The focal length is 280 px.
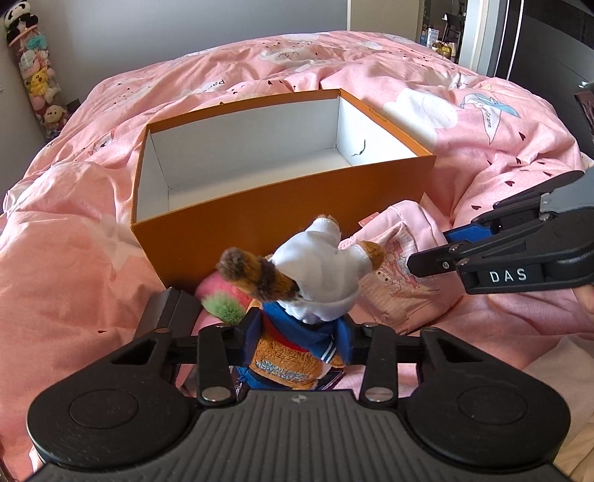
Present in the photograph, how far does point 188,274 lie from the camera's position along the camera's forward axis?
9.88 inches

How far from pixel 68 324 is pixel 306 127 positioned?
1.365 ft

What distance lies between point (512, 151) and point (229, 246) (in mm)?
398

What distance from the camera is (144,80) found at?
0.836 m

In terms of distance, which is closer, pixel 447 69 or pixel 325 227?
pixel 325 227

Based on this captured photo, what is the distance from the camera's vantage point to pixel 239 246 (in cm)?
24.9

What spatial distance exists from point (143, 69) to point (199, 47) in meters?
0.898

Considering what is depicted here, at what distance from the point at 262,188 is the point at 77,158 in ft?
1.926

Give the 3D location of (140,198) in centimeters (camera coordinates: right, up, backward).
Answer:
(-14.9, 4.7, -22.7)

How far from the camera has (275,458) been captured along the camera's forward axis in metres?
0.042

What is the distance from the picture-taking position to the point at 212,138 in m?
0.369

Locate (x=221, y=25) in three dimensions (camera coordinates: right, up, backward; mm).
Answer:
(-570, 1650, -1500)

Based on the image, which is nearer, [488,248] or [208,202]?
[488,248]

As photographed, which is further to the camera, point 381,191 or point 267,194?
point 381,191

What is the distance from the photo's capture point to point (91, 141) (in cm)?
51.7

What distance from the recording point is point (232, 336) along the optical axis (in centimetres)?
10.1

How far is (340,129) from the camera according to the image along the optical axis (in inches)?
16.74

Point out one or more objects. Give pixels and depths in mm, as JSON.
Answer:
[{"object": "brown plush bear", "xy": [304, 286], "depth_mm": 116}, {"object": "dark block", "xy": [167, 312], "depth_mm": 218}, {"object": "open orange box", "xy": [297, 208], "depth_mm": 240}]
